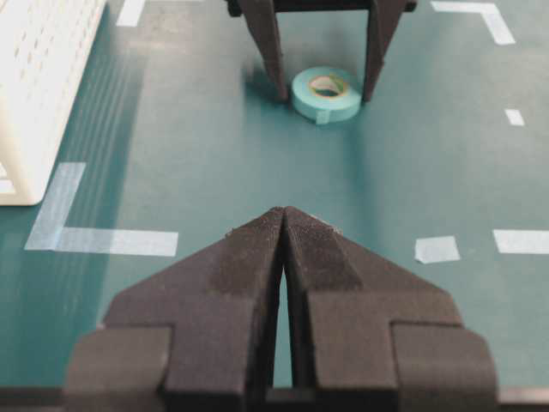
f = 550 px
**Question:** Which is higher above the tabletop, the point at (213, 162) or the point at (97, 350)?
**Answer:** The point at (97, 350).

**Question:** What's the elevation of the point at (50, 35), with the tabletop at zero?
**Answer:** 7 cm.

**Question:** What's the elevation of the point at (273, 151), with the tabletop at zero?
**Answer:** 0 cm.

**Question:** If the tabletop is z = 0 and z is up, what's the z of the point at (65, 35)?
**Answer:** 5 cm.

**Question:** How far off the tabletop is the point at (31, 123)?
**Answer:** 5 cm.

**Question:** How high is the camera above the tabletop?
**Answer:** 26 cm.

